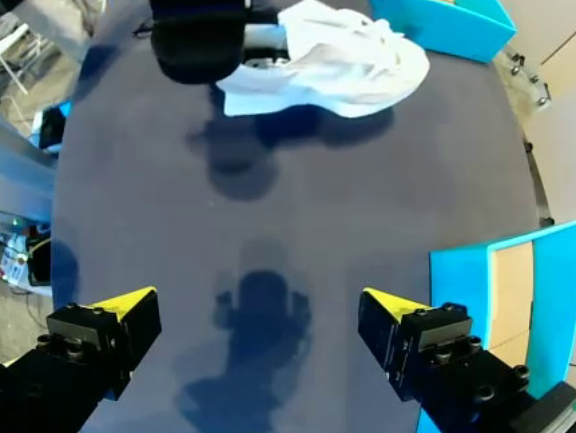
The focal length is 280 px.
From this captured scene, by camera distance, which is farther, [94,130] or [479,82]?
[479,82]

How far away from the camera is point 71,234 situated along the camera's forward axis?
373mm

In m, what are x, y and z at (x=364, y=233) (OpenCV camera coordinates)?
(0.115, 0.026, 0.412)

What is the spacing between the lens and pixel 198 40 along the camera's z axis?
0.498ft

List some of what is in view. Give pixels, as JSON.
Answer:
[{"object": "shoe", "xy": [342, 63]}, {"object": "open shoebox", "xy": [516, 290]}]

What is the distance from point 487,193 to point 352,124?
300mm

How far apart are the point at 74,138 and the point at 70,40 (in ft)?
2.723

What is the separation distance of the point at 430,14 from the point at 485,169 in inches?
12.20

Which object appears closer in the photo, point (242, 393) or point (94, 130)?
point (242, 393)

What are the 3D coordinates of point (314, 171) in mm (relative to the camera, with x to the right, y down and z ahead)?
(41, -67, 419)

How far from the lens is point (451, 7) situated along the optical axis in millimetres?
338

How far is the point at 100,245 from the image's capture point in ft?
1.236

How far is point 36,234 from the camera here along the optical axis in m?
0.737

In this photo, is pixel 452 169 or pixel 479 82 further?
pixel 479 82

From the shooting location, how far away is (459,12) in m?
0.347

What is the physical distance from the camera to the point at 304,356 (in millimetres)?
382

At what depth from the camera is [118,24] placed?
0.433 meters

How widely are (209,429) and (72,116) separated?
616mm
